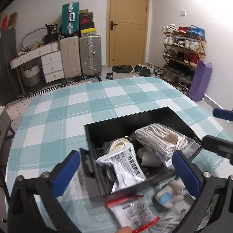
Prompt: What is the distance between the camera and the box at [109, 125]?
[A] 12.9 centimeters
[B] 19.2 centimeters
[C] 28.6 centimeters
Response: [B]

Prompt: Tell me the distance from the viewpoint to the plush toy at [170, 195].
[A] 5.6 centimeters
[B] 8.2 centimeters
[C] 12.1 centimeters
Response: [C]

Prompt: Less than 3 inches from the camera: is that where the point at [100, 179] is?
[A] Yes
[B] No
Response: [B]

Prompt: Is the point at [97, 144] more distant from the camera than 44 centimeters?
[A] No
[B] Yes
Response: [A]

